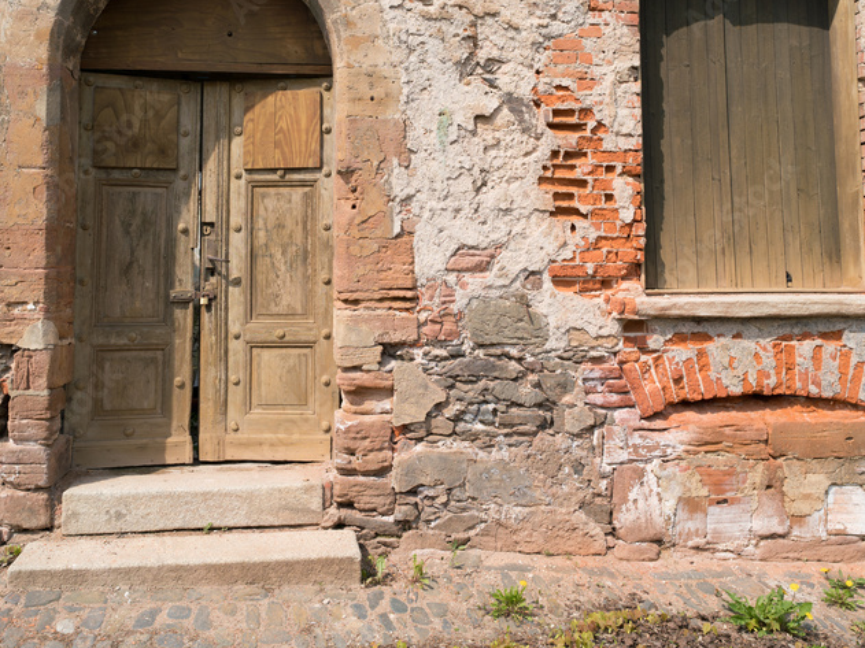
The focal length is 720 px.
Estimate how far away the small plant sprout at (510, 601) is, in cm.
307.4
